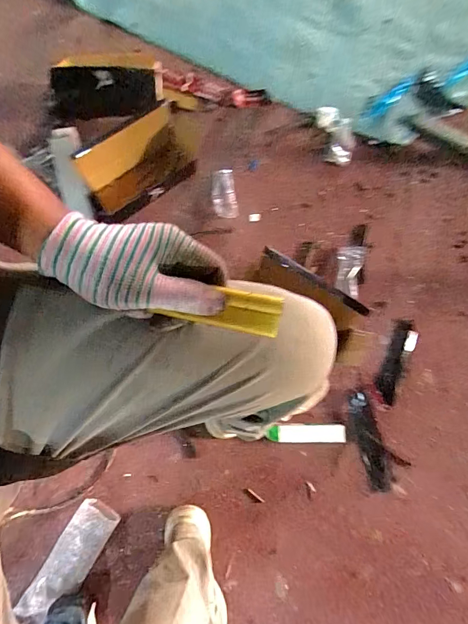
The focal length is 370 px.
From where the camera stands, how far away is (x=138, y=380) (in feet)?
1.03

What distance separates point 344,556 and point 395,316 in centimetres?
55.8

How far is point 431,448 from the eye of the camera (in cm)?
86.1

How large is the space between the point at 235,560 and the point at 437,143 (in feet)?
3.82

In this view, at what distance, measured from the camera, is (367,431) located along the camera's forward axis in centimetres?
85.0

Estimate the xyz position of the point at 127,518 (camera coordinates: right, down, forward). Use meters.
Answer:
(-0.236, 0.456, 0.817)

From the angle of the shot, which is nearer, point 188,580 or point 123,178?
point 188,580

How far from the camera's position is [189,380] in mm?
320

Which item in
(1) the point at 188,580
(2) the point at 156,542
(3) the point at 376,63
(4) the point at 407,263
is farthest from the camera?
(3) the point at 376,63

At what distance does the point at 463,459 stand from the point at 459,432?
59 millimetres

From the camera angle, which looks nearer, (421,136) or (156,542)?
(156,542)

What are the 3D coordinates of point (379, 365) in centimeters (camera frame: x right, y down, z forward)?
(34.2, 12.6, 87.2)

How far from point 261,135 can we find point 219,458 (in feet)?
2.76

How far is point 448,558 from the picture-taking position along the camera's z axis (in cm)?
81.4

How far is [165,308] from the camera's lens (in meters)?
0.28

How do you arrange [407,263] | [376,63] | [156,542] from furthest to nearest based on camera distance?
1. [376,63]
2. [407,263]
3. [156,542]

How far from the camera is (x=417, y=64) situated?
1079mm

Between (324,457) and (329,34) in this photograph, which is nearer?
(324,457)

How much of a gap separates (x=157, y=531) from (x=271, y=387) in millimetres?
665

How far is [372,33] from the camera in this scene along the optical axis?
113.1 centimetres

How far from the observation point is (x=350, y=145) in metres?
1.02

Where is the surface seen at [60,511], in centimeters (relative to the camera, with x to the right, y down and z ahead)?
(-38.0, 43.6, 80.9)

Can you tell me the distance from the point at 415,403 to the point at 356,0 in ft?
4.04
